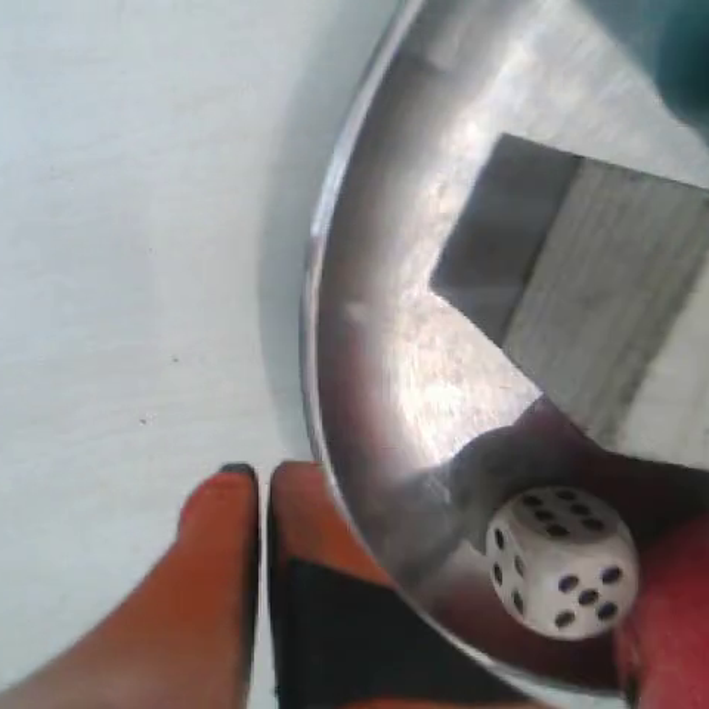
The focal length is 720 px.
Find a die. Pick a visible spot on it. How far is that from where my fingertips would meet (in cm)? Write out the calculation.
Where the fingertips would meet: pixel (270, 515), depth ≈ 12.0 cm
Die: pixel (559, 559), depth ≈ 17.4 cm
Ahead = object depth - fingertip depth = 17.4 - 12.0 = 5.4 cm
Right of the fingertips ≈ 6.9 cm
Down from the fingertips ≈ 2.4 cm
Straight-line distance = √(ahead² + right² + down²) = √(5.4² + 6.9² + 2.4²) = 9.1 cm
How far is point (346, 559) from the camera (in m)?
0.086
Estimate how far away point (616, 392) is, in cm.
13.2
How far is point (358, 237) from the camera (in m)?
0.152
